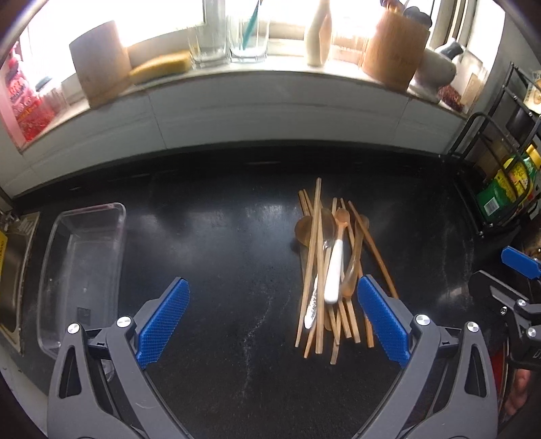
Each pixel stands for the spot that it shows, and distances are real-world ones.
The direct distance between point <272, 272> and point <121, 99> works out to 0.365 m.
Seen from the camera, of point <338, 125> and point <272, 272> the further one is point <338, 125>.
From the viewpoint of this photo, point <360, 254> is 0.294 m away.
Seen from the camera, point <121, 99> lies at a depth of 0.229 m.
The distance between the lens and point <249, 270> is 0.276 m.
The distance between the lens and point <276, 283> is 0.268 m.
